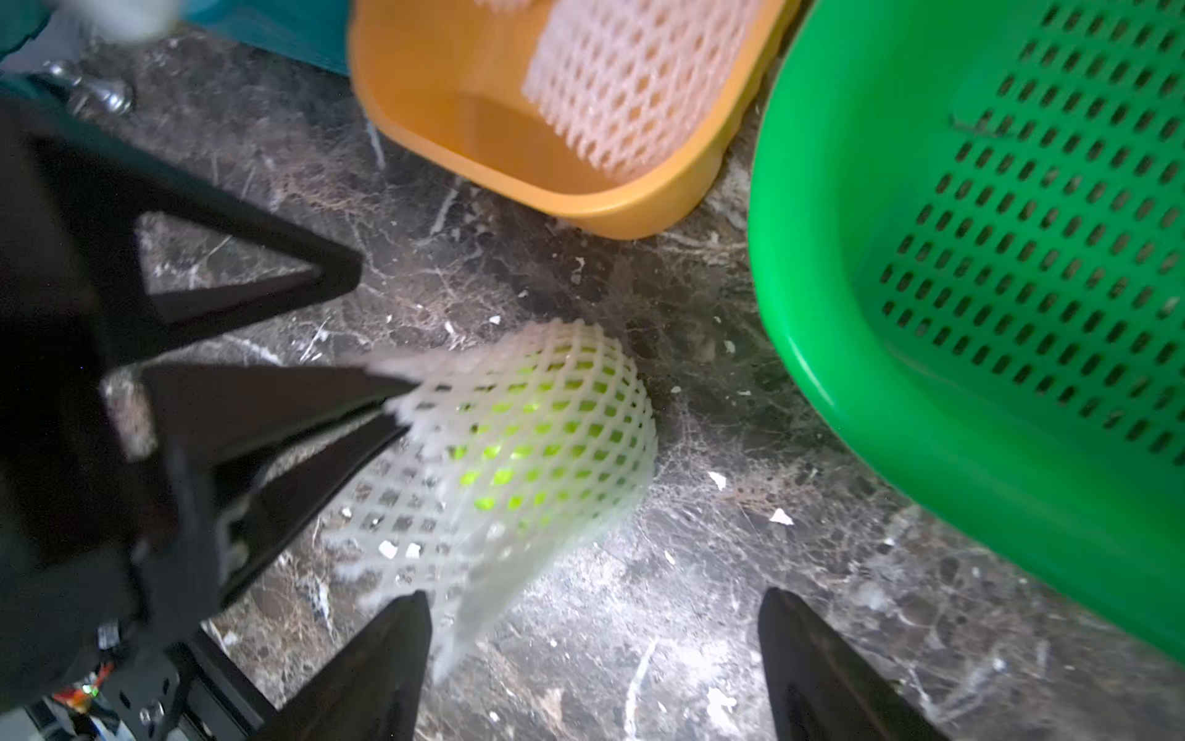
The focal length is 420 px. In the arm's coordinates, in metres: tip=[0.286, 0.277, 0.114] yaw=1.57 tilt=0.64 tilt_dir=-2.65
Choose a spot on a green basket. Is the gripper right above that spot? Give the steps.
Green basket: at (969, 238)
Spot straight below the gripper: (661, 520)
Error right in the picture ~ 0.114 m
Error up in the picture ~ 0.105 m
Picture right, in the arm's axes = (cos(yaw), sin(yaw)) = (cos(1.57), sin(1.57)) = (0.001, 1.000)
Picture up, in the arm's axes = (-sin(yaw), cos(yaw)) = (-1.000, 0.001)
Move = error right * picture right + error up * picture up = 0.114 * (0.001, 1.000) + 0.105 * (-1.000, 0.001) = (-0.105, 0.114) m
New position = tip + move = (0.286, 0.277) + (-0.105, 0.114) = (0.181, 0.391) m
Length of the move = sqrt((-0.105)**2 + 0.114**2) = 0.155 m
Lined up (within 0.02 m)? 0.155 >= 0.02, so no
